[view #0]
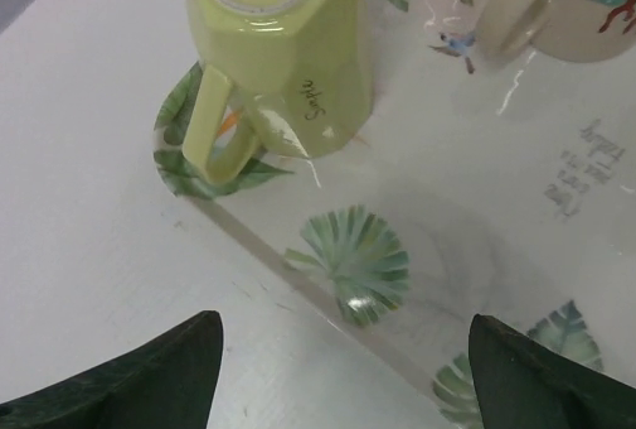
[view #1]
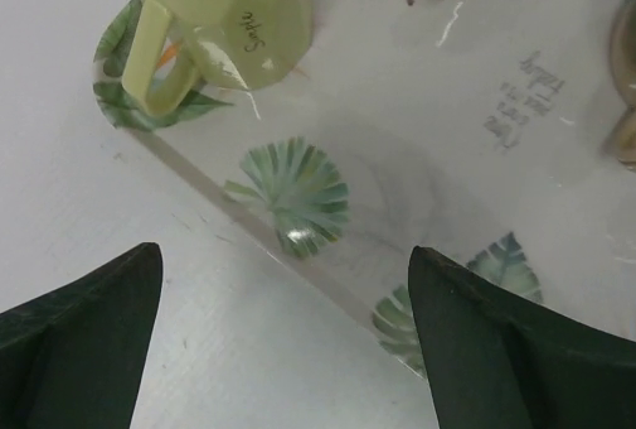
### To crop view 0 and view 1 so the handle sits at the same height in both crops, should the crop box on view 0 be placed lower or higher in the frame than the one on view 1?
lower

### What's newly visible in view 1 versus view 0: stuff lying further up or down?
down

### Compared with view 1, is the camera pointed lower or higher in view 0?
higher

